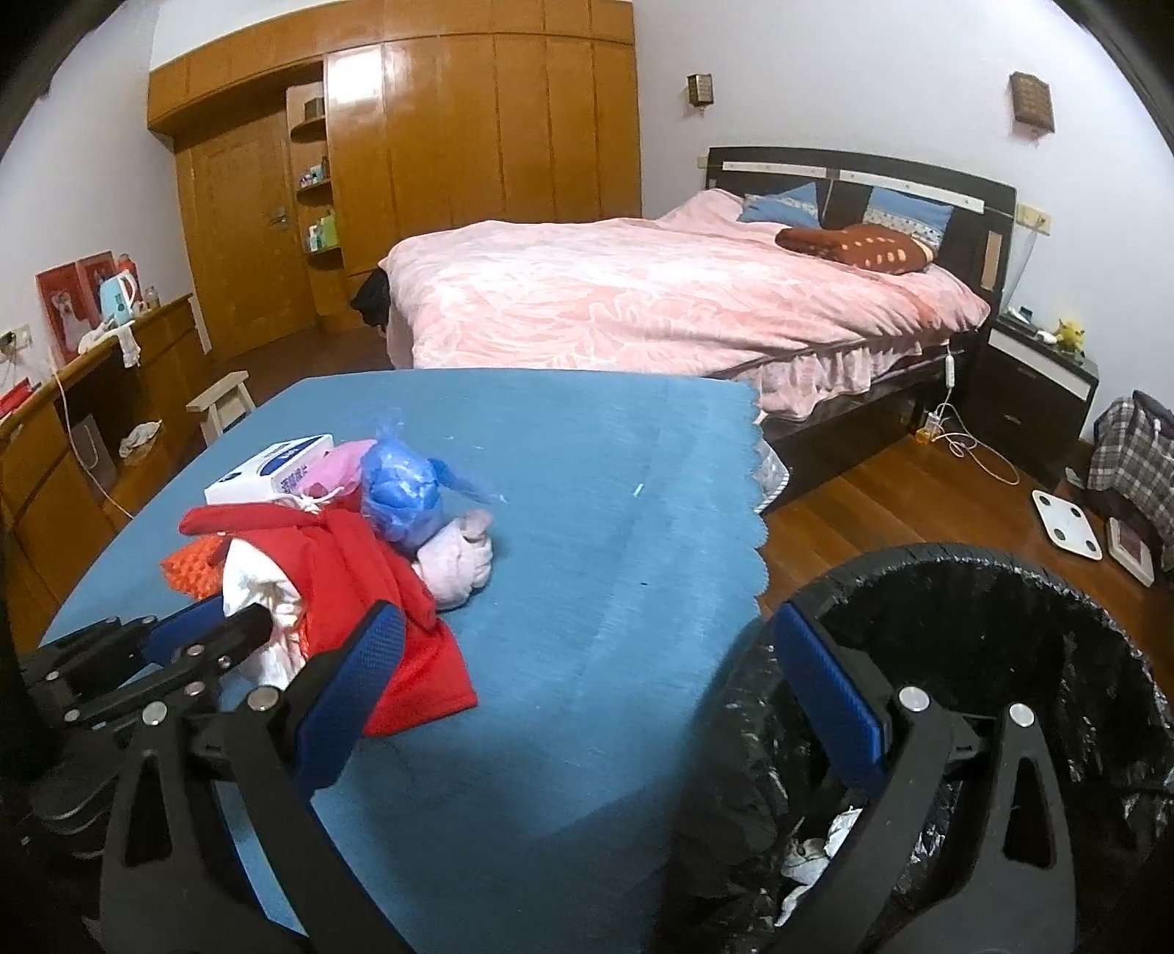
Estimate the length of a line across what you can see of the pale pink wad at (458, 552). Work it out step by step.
Real size ≈ 3.8 cm
Opposite edges: (443, 526), (481, 589)
Apparent size = √((481 − 443)² + (589 − 526)²) = 74 px
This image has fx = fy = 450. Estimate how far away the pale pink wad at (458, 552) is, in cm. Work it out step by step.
Depth = focal length × real size ÷ apparent size = 450 × 3.8 ÷ 74 = 23.1 cm
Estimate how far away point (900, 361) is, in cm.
103.1
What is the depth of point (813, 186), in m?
1.717
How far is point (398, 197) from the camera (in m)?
2.307
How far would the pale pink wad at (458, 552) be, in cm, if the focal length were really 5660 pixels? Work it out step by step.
Depth = focal length × real size ÷ apparent size = 5660 × 3.8 ÷ 74 = 290.6 cm
